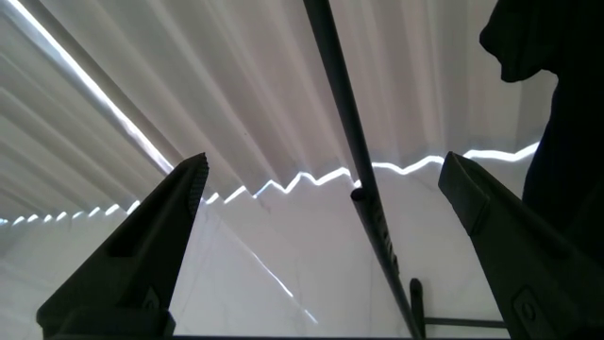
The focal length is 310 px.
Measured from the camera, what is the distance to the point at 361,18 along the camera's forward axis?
0.92 meters

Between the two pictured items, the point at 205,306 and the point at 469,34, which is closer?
the point at 469,34

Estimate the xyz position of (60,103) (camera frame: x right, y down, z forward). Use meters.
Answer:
(-0.994, -0.288, 1.260)

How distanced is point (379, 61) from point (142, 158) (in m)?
1.16

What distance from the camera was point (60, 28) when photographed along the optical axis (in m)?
1.02

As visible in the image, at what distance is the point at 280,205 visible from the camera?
1428 millimetres

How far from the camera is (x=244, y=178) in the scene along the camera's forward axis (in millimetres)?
1506

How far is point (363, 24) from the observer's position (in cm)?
93.3

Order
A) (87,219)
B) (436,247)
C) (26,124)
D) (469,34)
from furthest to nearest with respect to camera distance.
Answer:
(87,219), (26,124), (436,247), (469,34)

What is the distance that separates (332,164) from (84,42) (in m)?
1.05

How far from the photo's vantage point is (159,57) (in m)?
1.07

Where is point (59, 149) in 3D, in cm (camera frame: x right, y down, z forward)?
(-117.5, -11.1, 148.4)

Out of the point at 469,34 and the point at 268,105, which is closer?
the point at 469,34

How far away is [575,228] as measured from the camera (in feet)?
1.49

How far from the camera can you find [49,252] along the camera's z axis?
1.79 meters

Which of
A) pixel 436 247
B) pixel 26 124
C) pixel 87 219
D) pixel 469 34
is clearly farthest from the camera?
pixel 87 219

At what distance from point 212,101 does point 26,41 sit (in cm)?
66.2

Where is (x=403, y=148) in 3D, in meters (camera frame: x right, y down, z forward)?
(0.434, -0.097, 1.271)

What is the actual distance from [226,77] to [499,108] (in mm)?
968

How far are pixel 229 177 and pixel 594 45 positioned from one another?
4.491 ft

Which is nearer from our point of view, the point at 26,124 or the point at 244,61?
the point at 244,61

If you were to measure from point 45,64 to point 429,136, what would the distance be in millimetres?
1494

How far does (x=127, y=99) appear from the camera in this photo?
120.8 cm
